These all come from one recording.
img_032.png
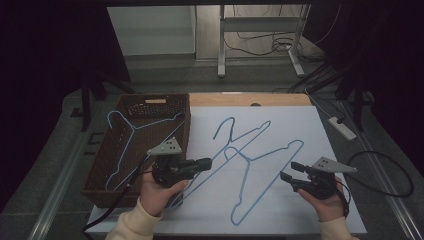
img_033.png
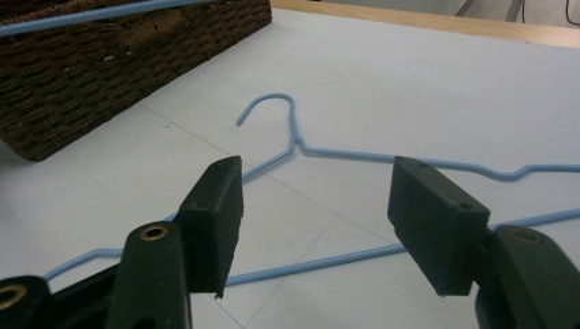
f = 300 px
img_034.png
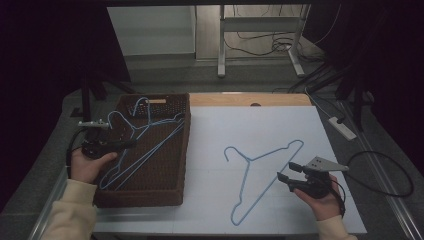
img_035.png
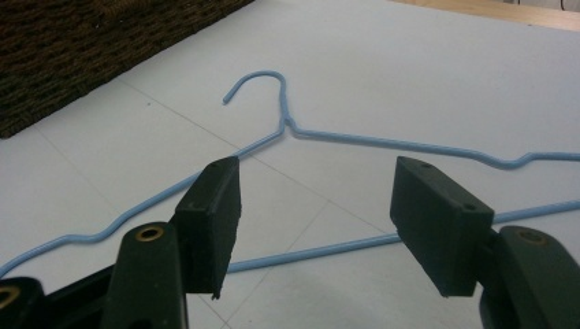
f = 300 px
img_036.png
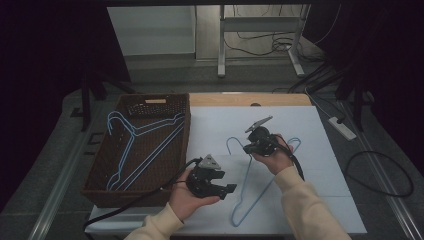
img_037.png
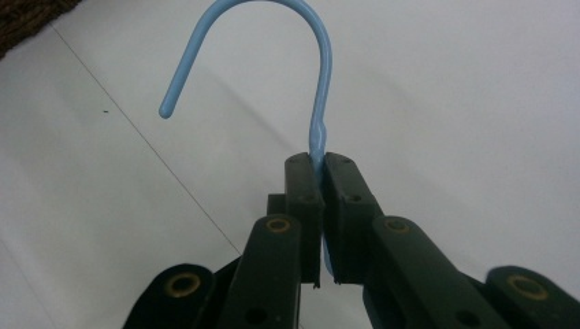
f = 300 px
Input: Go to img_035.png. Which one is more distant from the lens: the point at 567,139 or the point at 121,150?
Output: The point at 121,150
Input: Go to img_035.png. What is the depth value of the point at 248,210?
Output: Around 0.196 m
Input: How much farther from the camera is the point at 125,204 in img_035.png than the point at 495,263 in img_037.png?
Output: 0.056 m
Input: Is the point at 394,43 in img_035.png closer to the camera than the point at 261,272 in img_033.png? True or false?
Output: False
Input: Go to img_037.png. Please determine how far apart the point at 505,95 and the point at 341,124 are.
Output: Around 0.102 m
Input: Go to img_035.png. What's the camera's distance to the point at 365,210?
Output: Around 0.187 m
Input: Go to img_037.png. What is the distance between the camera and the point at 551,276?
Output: Around 0.152 m
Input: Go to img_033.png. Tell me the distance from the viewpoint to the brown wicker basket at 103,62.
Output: Around 0.312 m
